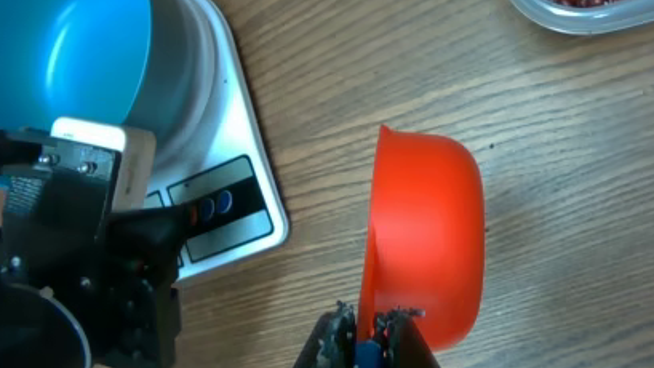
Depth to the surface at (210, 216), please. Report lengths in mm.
around 364 mm
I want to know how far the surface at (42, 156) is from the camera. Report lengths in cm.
around 24.9 cm
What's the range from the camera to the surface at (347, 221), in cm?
around 34.5 cm
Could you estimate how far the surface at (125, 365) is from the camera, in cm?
around 28.3 cm
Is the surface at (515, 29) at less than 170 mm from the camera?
no
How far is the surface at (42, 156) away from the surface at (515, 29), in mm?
around 266 mm
